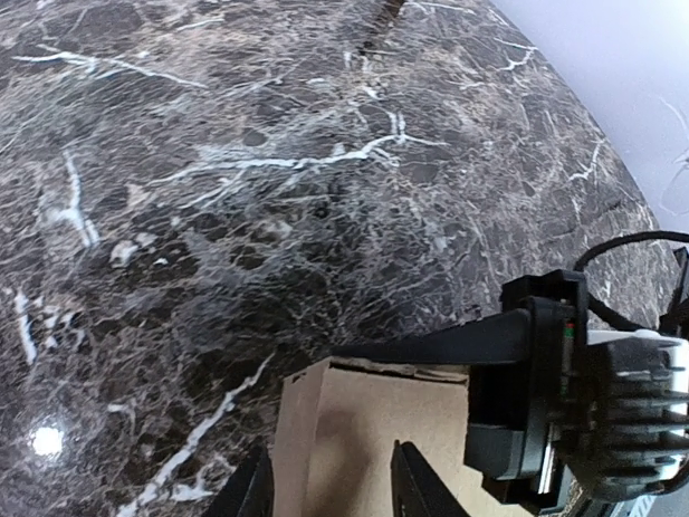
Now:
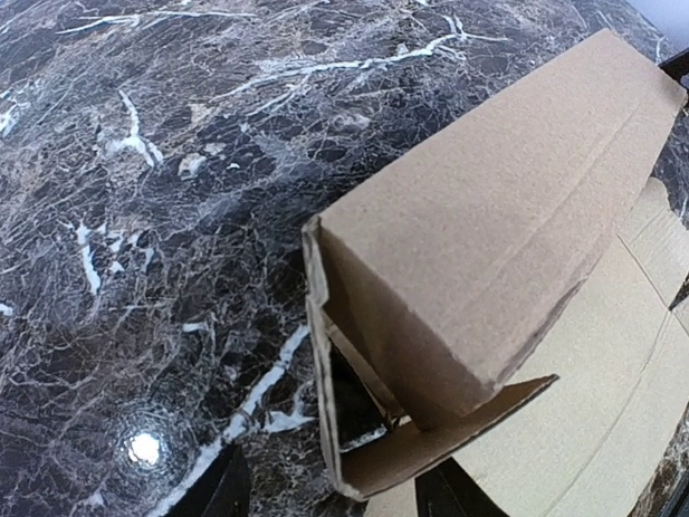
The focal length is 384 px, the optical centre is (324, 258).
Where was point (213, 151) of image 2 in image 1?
[144, 242]
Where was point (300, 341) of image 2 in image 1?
[205, 431]
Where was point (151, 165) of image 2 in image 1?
[86, 245]
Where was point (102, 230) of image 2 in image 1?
[38, 303]
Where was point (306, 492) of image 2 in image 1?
out of view
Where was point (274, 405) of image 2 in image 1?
[180, 480]
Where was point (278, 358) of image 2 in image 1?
[186, 443]
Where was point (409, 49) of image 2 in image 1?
[345, 150]
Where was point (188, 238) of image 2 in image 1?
[115, 327]
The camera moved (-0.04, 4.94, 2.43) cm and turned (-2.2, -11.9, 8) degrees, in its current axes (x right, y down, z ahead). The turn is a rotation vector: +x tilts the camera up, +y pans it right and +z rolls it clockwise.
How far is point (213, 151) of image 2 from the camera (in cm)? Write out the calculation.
Match in image 1: (144, 242)
Lens distortion: too large to triangulate
Depth by eye: about 18.7 cm
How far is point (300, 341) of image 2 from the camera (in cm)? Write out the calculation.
Match in image 1: (205, 431)
Lens distortion: too large to triangulate
Depth by eye: about 15.8 cm
